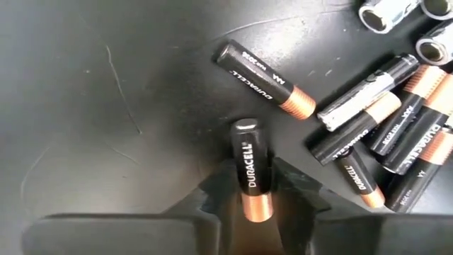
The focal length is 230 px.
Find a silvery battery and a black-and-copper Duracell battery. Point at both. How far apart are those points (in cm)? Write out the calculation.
Silvery battery: at (383, 13), depth ≈ 8.0 cm
Black-and-copper Duracell battery: at (236, 59), depth ≈ 8.4 cm
Gap across the image ≈ 5.3 cm
Depth gap = 8.4 - 8.0 = 0.4 cm
Straight-line distance = sqrt(gap across the image^2 + depth gap^2) = sqrt(5.3^2 + 0.4^2) = 5.3 cm
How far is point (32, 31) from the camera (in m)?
0.074
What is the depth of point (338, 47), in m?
0.089
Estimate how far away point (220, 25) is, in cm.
8.1
